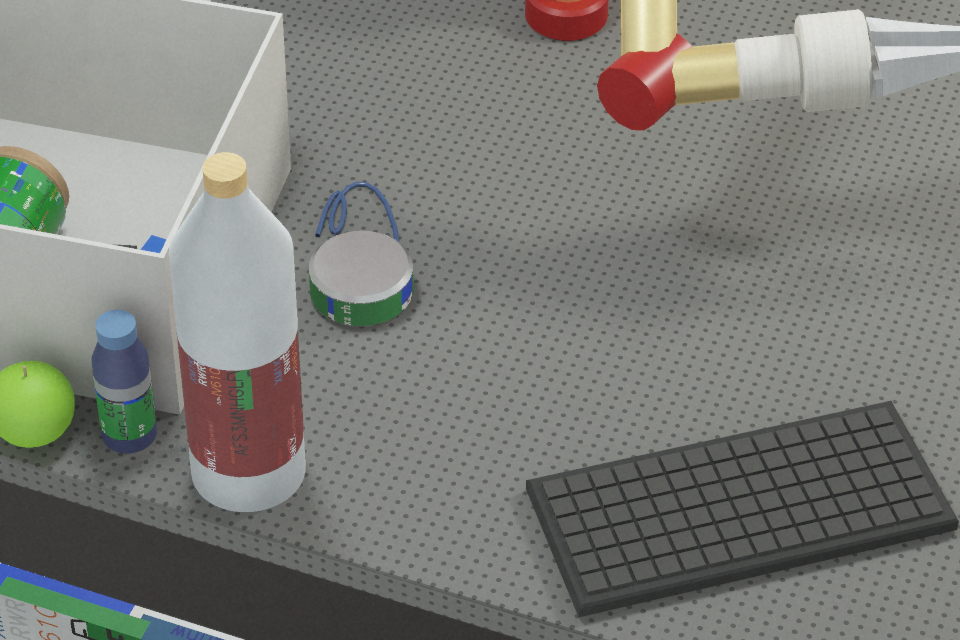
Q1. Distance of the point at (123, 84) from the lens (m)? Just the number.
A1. 2.22

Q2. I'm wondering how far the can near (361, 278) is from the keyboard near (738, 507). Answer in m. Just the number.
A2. 0.37

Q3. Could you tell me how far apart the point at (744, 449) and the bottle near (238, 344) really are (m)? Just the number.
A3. 0.41

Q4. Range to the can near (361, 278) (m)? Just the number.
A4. 2.10

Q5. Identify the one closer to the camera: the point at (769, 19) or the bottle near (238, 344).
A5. bottle near (238, 344)

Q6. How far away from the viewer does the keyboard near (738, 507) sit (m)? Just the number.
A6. 1.95

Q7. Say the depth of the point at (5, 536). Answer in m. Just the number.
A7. 3.16

